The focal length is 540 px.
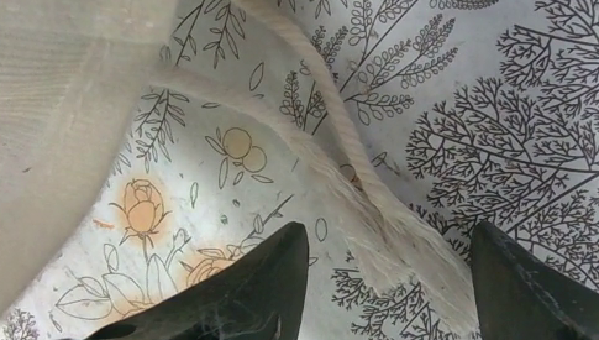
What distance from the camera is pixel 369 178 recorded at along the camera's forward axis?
0.154 metres

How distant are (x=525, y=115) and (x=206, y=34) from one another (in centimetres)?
9.7

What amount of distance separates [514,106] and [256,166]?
0.080m

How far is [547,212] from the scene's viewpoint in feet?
0.450

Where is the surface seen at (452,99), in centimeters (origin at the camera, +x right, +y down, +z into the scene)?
(4.2, -1.9, 14.2)

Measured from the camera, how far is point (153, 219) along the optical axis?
192 millimetres

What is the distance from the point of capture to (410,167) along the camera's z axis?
151 millimetres

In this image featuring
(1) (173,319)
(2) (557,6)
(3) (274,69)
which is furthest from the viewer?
(3) (274,69)

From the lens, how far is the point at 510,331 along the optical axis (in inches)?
3.61

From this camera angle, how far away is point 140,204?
0.193 meters

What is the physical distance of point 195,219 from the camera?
18.5 cm

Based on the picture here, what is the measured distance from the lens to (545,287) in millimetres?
88

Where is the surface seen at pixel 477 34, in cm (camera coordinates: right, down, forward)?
(4.7, -3.6, 13.6)

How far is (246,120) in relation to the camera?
169 millimetres

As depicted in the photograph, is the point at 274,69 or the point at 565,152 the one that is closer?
the point at 565,152

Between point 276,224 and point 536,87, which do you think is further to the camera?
point 276,224

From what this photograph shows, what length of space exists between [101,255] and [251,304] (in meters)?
0.127

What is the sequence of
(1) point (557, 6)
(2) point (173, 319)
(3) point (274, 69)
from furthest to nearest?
(3) point (274, 69) > (1) point (557, 6) > (2) point (173, 319)

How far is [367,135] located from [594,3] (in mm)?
70

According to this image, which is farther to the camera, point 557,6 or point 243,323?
point 557,6

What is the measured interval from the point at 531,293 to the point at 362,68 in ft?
0.278

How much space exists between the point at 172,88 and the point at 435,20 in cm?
8.6

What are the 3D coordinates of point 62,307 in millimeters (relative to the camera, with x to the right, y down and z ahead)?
(-88, 52, 218)
